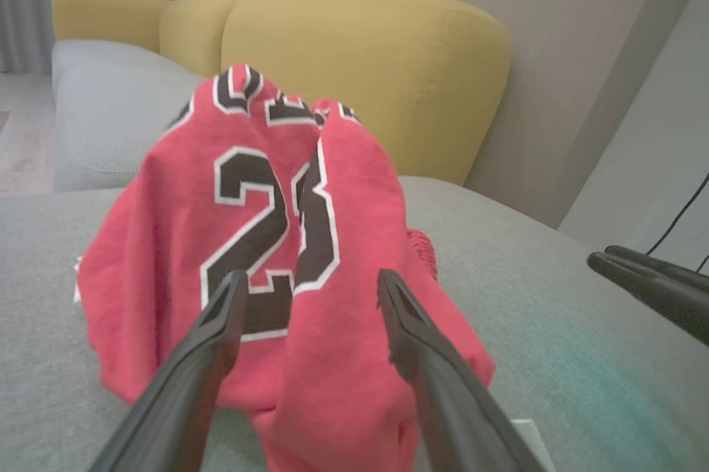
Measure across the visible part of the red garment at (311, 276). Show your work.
Physical size ~ 12.7 cm
Edges: (226, 406), (389, 160)
Size in pixels = sqrt((389 - 226)**2 + (406 - 160)**2) = 295 px
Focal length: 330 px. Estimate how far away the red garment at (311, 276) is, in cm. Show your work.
Distance from the camera = focal length * physical size / size in pixels = 330 * 12.7 / 295 = 14.2 cm
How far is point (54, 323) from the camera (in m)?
0.166
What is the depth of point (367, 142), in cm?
15.0
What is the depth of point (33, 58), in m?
2.521
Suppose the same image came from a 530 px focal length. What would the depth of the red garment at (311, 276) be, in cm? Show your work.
Distance from the camera = focal length * physical size / size in pixels = 530 * 12.7 / 295 = 22.8 cm
